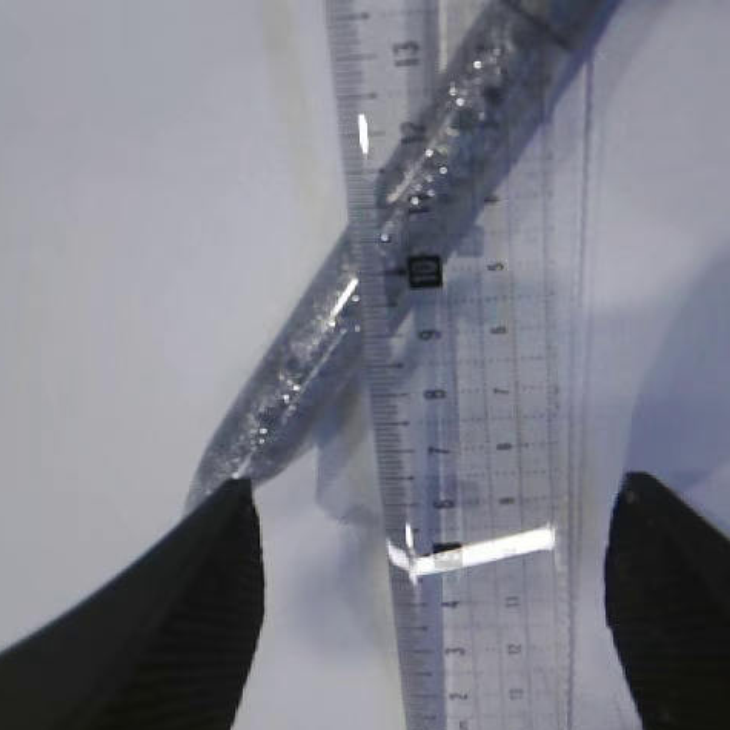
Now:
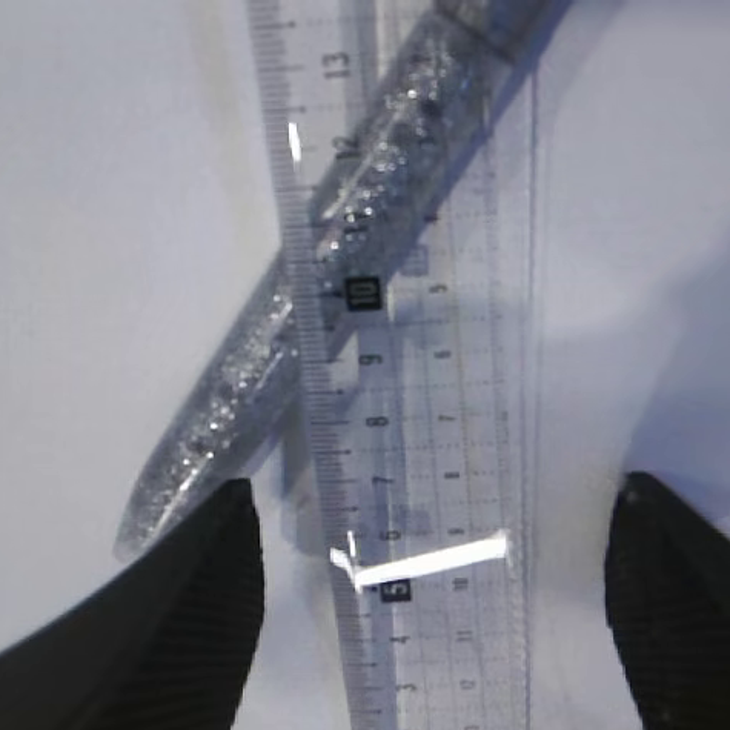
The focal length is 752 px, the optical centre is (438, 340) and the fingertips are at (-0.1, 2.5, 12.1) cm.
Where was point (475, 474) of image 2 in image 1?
[526, 446]
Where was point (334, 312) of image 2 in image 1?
[396, 289]
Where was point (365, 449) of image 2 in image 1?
[422, 421]
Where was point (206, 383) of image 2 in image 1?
[274, 357]
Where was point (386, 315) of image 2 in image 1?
[445, 293]
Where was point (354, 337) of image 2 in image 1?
[414, 313]
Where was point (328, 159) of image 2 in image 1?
[395, 143]
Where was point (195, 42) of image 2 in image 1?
[271, 35]
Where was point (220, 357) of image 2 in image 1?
[288, 332]
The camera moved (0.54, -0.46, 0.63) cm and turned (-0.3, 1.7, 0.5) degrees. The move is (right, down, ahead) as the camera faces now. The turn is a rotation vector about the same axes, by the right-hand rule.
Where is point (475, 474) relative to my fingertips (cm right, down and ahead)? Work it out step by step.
In image 1: (526, 446)
Lens distortion: small
With the camera's turn undone = (526, 446) rotated by (0.3, -1.7, -0.5) degrees = (504, 441)
Shift in y = 441 − 474 = -33 px
Pixels from centre = 441 − 340 = 101 px
Depth = (focal length × move down − pixels from centre × move ahead) / shift = (752 × (-0.46) − 101 × 0.63) / (-33) = (-345.92 − 63.63) / (-33) = -409.55 / (-33) = 12.4 cm
Right of the camera = (x − centre x) × depth / focal length = (475 − 438) × 12.4 / 752 = 0.6 cm
Down from the camera = (y − centre y) × depth / focal length = (474 − 340) × 12.4 / 752 = 2.2 cm
From the fingertips = (right, down, depth) − fingertips = (0.6, 2.2, 12.4) − (-0.1, 2.5, 12.1) = (0.7, -0.3, 0.3) cm
If I closed now, would that point be between the fingertips? yes
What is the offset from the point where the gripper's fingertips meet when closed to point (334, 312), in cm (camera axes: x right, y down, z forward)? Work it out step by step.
In image 1: (396, 289)
Lens distortion: small
With the camera's turn undone = (396, 289) rotated by (0.3, -1.7, -0.5) degrees = (373, 285)
Shift in x = 373 − 334 = 39 px
Pixels from centre = 373 − 438 = -65 px
Depth = (focal length × move right − pixels from centre × move ahead) / shift = (752 × 0.54 − (-65) × 0.63) / 39 = (406.08 − (-40.95)) / 39 = 447.03 / 39 = 11.5 cm
Right of the camera = (x − centre x) × depth / focal length = (334 − 438) × 11.5 / 752 = -1.6 cm
Down from the camera = (y − centre y) × depth / focal length = (312 − 340) × 11.5 / 752 = -0.4 cm
From the fingertips = (right, down, depth) − fingertips = (-1.6, -0.4, 11.5) − (-0.1, 2.5, 12.1) = (-1.5, -2.9, -0.6) cm
If I closed now, would that point be between the fingertips? no
